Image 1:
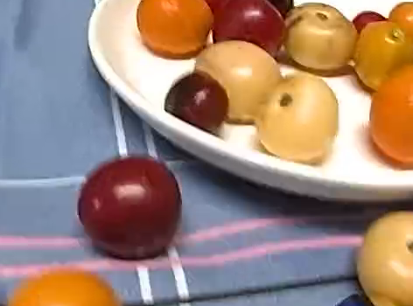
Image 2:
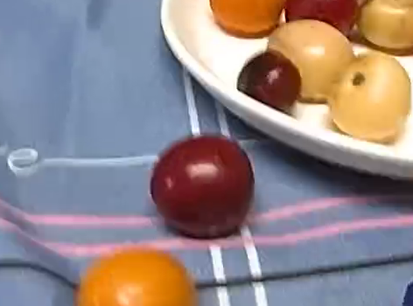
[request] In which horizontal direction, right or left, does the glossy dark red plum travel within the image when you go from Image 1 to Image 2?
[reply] right
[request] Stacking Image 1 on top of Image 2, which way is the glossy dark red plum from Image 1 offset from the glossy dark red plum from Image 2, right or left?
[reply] left
